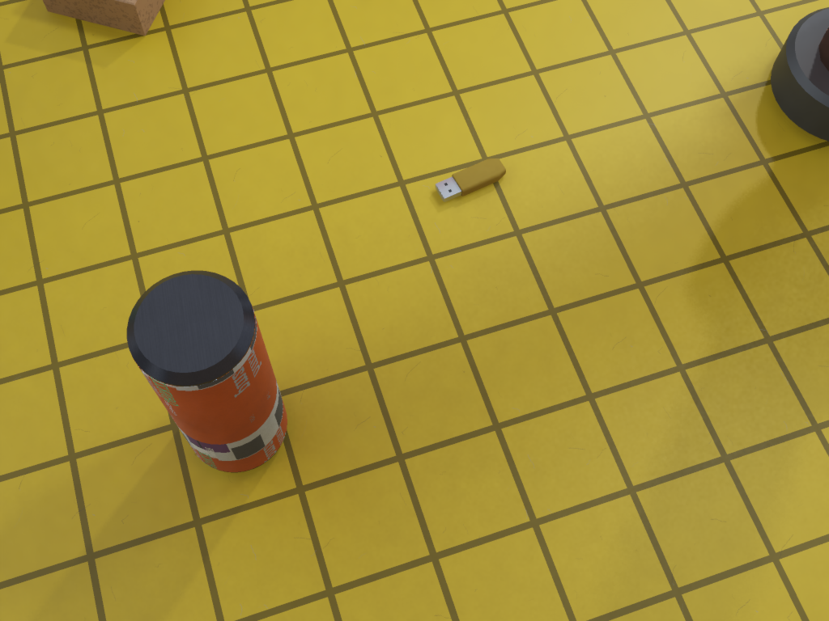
distance camera to the can @ (x=210, y=368):
38.0 cm
distance camera to the plug @ (x=471, y=179):
57.1 cm
distance camera to pixel (x=720, y=92):
61.2 cm
distance camera to pixel (x=728, y=395):
52.1 cm
distance camera to pixel (x=446, y=438):
50.8 cm
